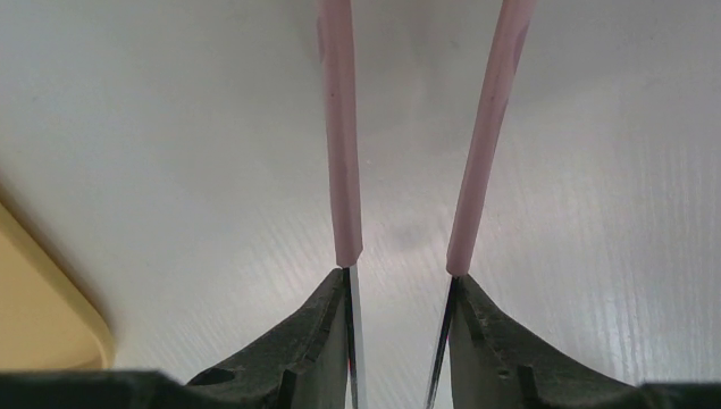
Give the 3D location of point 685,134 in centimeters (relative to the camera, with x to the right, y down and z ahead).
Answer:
(11.4, -2.5, 16.2)

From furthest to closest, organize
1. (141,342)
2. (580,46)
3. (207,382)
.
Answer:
(141,342), (580,46), (207,382)

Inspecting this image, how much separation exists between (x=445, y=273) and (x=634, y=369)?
10.4 centimetres

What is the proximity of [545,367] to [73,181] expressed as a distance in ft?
0.642

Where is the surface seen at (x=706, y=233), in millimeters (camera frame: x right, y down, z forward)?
(135, 11, 177)

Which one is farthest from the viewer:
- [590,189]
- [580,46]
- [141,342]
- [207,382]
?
[141,342]

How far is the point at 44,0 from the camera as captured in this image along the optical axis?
0.173m

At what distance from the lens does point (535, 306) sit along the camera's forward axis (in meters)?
0.204

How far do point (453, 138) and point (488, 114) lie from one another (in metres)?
0.015

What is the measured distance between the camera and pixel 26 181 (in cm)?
20.7

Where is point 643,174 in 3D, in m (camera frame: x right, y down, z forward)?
(0.104, -0.011, 0.170)

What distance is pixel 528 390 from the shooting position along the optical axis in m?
0.063

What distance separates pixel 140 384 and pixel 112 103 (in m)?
0.175

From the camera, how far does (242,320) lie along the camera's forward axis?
0.229 meters

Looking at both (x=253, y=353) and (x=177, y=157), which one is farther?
(x=177, y=157)

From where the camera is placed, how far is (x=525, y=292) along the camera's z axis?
0.201 meters

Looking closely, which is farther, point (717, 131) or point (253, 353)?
point (717, 131)

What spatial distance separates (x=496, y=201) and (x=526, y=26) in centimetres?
6.3

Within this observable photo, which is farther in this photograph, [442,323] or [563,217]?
[442,323]

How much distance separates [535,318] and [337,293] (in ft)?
0.404

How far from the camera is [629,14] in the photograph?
14.8 centimetres

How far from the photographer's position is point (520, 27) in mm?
155

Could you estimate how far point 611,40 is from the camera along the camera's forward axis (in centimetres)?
15.2
